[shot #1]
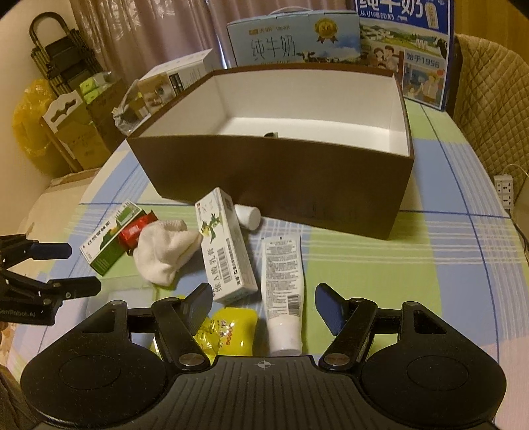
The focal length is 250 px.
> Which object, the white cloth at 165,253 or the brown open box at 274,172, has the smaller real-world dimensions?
The white cloth.
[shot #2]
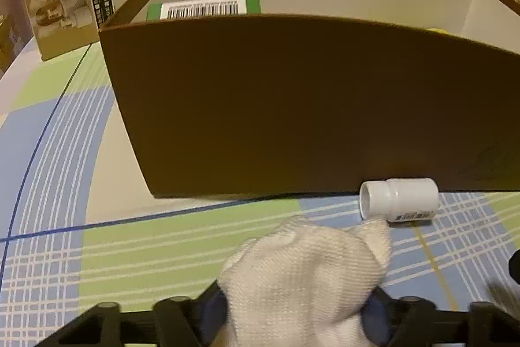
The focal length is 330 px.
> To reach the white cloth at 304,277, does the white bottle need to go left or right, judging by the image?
Left.
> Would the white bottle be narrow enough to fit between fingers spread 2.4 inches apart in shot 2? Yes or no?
Yes.
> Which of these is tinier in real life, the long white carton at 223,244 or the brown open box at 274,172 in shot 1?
The long white carton.
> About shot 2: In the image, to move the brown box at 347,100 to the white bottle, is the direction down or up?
Down.
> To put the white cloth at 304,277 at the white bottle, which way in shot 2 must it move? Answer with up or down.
Up.
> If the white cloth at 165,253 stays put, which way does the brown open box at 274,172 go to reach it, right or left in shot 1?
Left.
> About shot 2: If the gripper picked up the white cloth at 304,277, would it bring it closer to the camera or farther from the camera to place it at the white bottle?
Farther.
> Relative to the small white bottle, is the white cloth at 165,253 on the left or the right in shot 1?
Left.
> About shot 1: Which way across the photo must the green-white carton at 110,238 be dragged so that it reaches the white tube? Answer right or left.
Right.
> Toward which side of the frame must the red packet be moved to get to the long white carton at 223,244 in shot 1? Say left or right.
Right.
